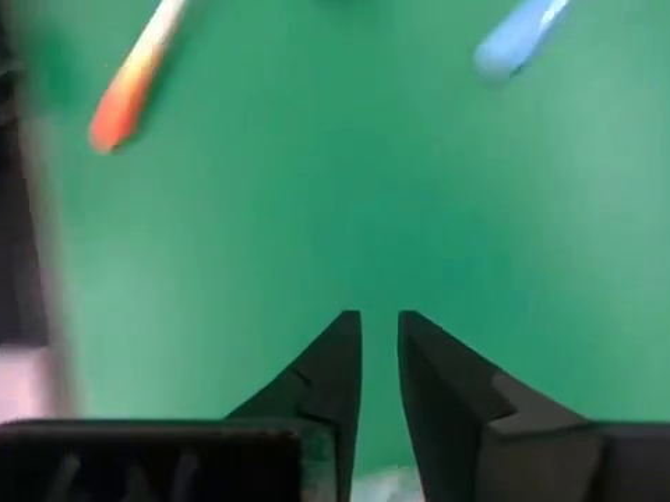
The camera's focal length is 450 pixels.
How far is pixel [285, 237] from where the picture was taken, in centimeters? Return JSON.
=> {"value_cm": 22.0}
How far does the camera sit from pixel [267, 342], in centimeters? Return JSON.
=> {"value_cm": 22.4}
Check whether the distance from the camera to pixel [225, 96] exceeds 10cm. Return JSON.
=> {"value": true}
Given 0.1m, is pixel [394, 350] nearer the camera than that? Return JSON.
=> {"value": false}
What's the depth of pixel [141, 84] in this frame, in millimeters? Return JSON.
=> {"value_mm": 248}
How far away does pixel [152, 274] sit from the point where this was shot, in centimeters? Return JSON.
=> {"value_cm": 25.0}
